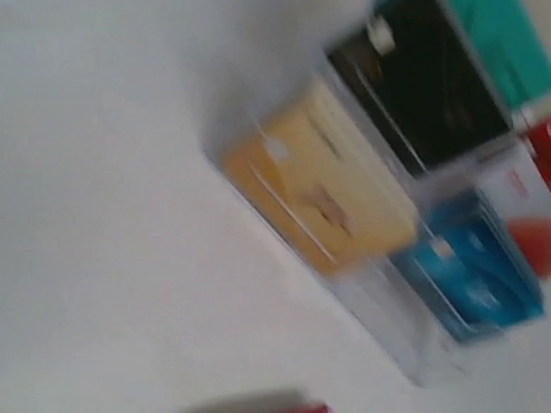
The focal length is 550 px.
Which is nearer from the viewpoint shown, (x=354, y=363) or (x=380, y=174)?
(x=380, y=174)

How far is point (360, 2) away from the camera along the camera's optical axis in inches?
16.26

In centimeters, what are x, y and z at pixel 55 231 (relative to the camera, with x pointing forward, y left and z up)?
(19.1, 7.6, -0.9)

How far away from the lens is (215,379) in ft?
0.726

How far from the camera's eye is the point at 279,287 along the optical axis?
10.43 inches

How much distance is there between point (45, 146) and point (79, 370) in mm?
79

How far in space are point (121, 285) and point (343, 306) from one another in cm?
13.7

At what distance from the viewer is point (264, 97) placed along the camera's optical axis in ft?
0.979

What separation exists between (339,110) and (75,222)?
11.6 centimetres

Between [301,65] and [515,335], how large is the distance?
30.6 cm

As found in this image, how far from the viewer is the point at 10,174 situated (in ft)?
0.607

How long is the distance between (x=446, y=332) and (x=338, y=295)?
0.257 ft

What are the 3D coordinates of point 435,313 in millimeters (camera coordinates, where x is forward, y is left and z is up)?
(318, -94, -63)

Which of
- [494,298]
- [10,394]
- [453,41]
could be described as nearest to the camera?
[10,394]

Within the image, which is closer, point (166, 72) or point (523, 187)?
point (166, 72)

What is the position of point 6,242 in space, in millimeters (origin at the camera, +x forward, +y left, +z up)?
(177, 86, -12)

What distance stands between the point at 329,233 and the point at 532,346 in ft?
1.072

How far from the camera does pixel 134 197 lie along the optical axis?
0.718 feet

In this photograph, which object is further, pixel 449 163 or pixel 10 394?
pixel 449 163

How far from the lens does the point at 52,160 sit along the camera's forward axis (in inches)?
7.78

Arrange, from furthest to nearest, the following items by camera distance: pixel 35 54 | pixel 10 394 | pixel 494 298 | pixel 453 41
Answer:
pixel 494 298
pixel 453 41
pixel 35 54
pixel 10 394

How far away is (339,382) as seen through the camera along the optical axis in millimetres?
278

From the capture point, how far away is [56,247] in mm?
189
